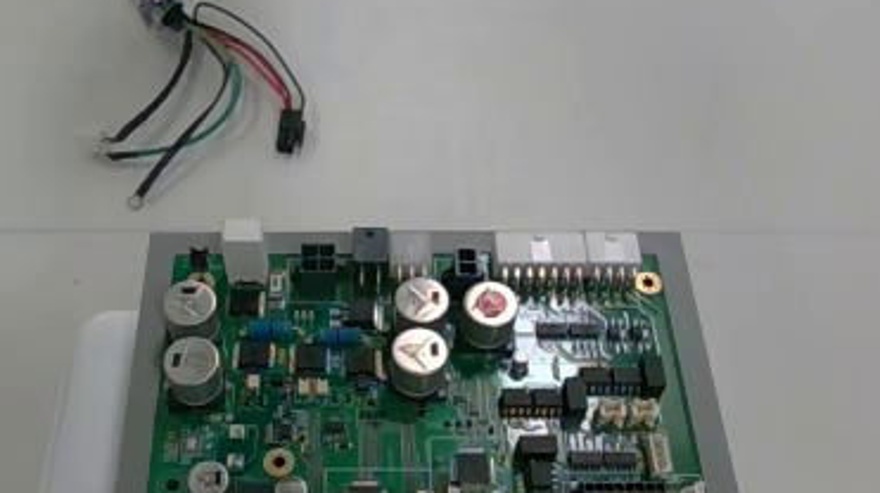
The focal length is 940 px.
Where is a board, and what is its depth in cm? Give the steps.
Pixel: (563, 479)
Endpoints: (153, 448), (696, 451)
Span in pixels = √((696 - 153)² + (451 - 448)²) = 543 px
Actual span ≈ 17.1 cm
Distance from the camera = focal length · actual span / span in pixels = 940 · 17.1 / 543 = 29.6 cm
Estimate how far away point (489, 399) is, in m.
0.30
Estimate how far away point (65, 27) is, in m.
0.62
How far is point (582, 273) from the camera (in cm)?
32.2
